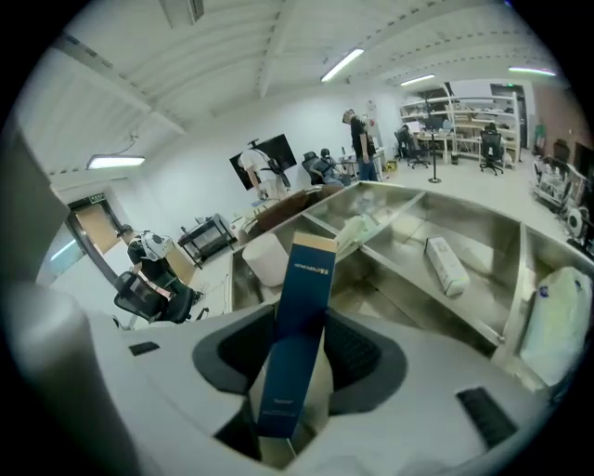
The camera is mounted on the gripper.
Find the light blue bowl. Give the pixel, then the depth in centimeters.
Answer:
not in view
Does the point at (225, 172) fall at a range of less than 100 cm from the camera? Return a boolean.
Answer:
false
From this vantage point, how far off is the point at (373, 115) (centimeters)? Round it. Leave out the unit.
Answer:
277
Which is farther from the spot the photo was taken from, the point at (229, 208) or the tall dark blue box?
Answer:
point at (229, 208)
